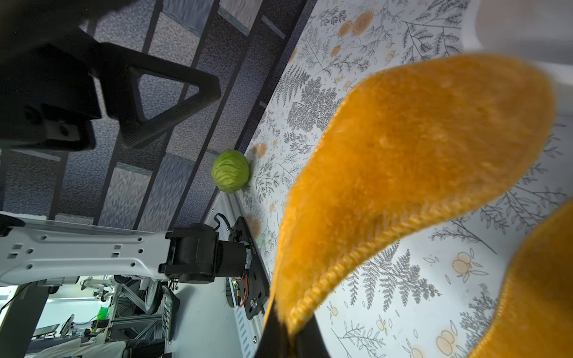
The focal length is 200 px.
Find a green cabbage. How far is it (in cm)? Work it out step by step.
Pixel: (229, 172)
Endpoints: (220, 154), (241, 187)
Size in pixels = sqrt((241 - 220)**2 + (187 - 154)**2) = 39 px
Actual size ~ 8.8 cm
Distance = focal length * actual size / size in pixels = 200 * 8.8 / 39 = 45.1 cm
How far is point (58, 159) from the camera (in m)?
0.46
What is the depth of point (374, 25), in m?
0.31
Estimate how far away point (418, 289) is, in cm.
18.1
